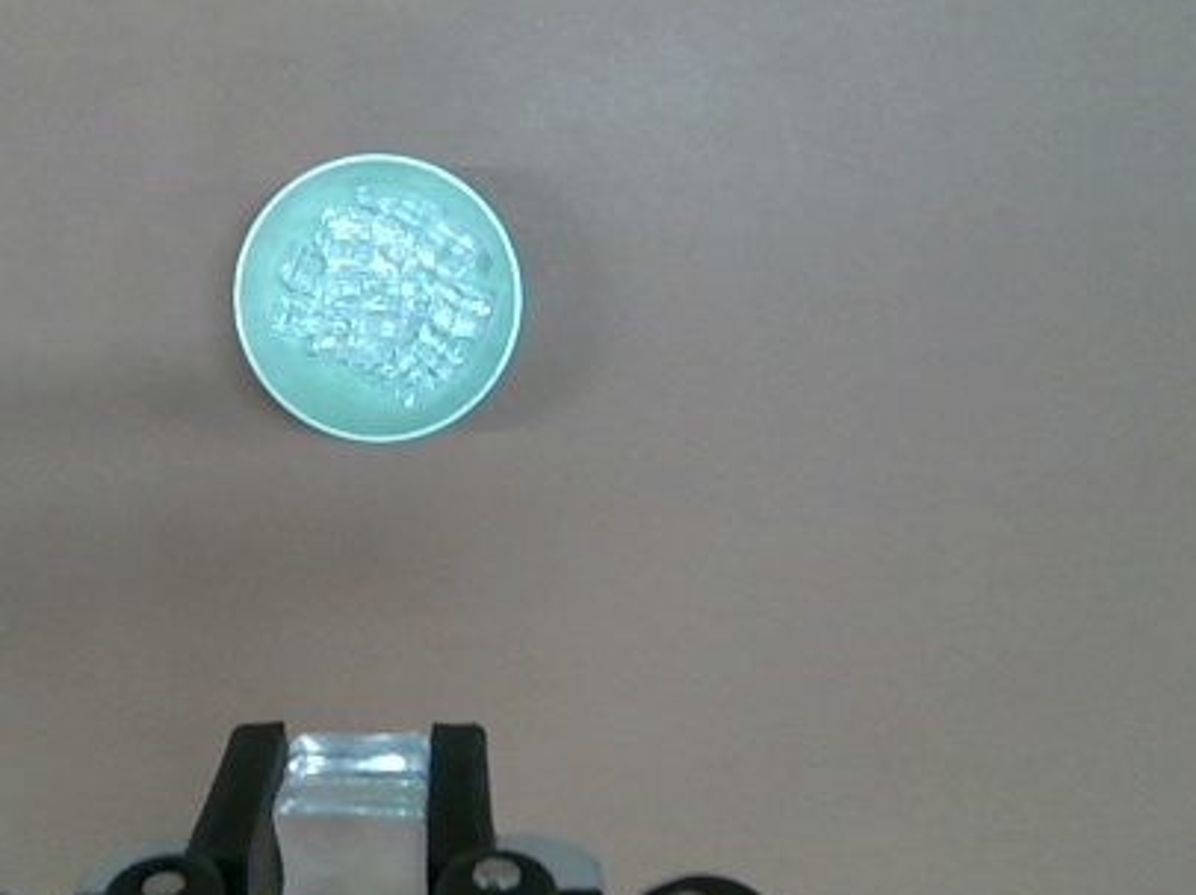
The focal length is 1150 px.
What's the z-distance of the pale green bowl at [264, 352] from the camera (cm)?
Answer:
55.5 cm.
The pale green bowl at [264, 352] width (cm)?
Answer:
14.1 cm.
